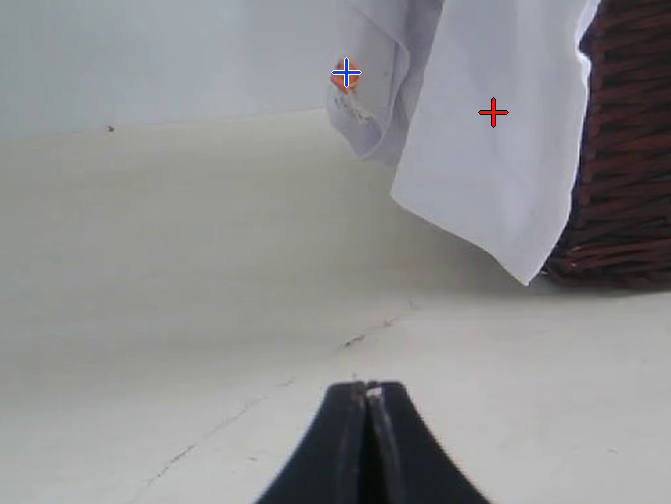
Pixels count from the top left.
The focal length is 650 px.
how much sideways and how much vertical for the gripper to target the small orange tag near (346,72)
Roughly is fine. Shift it 1 centimeter left and 4 centimeters up.
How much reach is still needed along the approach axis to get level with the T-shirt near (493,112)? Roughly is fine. 21 centimeters forward.
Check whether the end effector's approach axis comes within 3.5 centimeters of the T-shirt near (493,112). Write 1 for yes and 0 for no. 0
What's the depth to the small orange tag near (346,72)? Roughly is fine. It's roughly 40 centimeters from the lens.
